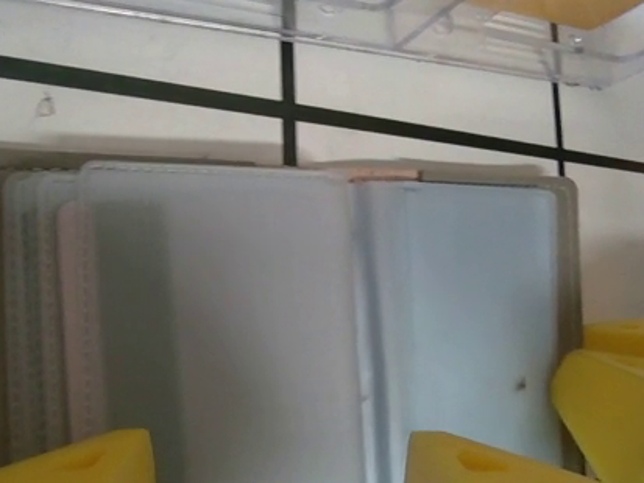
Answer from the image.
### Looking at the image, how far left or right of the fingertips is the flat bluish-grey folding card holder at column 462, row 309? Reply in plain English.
The lateral shift required before the jaws line up with the flat bluish-grey folding card holder at column 462, row 309 is 4.4 cm to the right.

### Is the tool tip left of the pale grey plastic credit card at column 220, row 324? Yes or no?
no

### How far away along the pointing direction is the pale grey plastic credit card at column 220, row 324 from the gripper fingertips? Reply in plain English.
The fingertips would come level with the pale grey plastic credit card at column 220, row 324 after a forward move of 2.4 cm.

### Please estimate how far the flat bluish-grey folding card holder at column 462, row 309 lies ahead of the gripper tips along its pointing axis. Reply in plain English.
The gripper's remaining advance to be level with the flat bluish-grey folding card holder at column 462, row 309 is 5.6 cm.

